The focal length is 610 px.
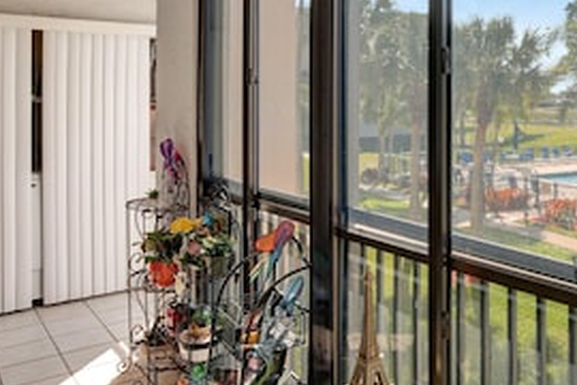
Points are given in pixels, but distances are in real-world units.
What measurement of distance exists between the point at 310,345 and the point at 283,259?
1.39 feet

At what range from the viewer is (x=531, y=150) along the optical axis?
1477mm

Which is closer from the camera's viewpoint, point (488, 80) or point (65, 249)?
point (488, 80)

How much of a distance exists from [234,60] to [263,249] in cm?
132

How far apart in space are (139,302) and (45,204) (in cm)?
108

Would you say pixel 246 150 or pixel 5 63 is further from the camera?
pixel 5 63

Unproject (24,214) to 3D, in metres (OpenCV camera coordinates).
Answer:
(-1.77, 0.11, 4.91)

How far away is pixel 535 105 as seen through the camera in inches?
56.9

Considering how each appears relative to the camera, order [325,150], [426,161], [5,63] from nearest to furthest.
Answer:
[426,161] → [325,150] → [5,63]

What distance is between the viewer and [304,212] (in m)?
2.56

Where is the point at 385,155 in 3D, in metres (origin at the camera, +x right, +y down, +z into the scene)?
(0.33, -0.13, 2.03)

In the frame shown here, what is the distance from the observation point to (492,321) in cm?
167

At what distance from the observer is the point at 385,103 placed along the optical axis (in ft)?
6.58

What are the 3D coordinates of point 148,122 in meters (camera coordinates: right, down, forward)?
(-1.04, -0.57, 5.12)

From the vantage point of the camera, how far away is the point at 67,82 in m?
4.84

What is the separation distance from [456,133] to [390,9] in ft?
1.79

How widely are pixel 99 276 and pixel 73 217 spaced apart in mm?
501

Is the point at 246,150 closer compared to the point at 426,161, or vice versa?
the point at 426,161

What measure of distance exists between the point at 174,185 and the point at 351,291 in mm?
1683

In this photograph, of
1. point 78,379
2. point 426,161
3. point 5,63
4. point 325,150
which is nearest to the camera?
point 426,161

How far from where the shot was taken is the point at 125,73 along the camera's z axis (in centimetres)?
499

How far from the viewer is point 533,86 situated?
57.0 inches

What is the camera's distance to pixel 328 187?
229cm
